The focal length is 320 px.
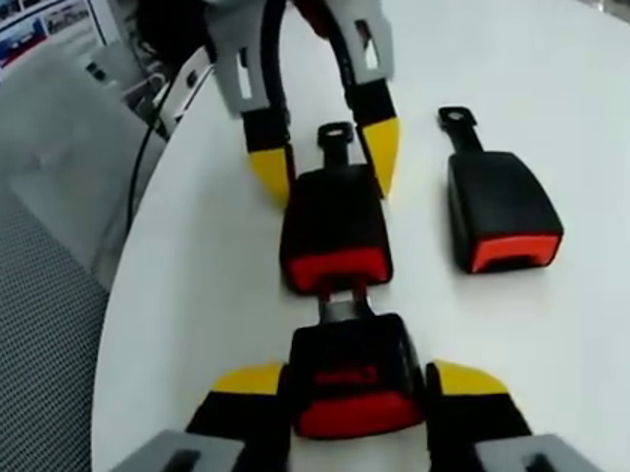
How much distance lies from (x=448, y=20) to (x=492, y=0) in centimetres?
31.3

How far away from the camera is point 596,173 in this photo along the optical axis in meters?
0.159

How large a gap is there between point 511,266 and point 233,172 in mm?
204

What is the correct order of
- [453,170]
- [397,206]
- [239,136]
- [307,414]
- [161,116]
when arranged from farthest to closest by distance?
[161,116] → [239,136] → [397,206] → [453,170] → [307,414]

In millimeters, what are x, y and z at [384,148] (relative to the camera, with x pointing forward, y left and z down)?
(166, -37, -48)

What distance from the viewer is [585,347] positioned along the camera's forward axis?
10.1cm

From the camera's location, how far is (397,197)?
0.187 m

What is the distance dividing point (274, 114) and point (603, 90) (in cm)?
37.0

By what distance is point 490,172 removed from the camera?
0.484 feet

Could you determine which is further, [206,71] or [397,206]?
[206,71]

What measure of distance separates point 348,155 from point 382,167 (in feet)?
0.148

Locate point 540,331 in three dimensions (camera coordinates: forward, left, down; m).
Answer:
(0.115, -0.102, 0.045)

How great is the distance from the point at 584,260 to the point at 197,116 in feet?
1.263

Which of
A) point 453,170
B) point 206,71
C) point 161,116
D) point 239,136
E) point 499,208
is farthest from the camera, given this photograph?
point 206,71

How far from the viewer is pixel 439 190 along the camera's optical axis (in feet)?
0.599

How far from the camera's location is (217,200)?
225 mm

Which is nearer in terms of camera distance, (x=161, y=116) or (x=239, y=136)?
(x=239, y=136)

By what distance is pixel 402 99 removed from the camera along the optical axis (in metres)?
0.259

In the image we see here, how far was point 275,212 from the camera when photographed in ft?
0.663

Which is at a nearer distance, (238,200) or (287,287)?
(287,287)

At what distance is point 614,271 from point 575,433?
9.3 centimetres

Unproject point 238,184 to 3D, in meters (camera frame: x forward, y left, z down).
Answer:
(0.231, 0.058, -0.038)

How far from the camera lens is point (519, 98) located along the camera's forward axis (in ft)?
0.762
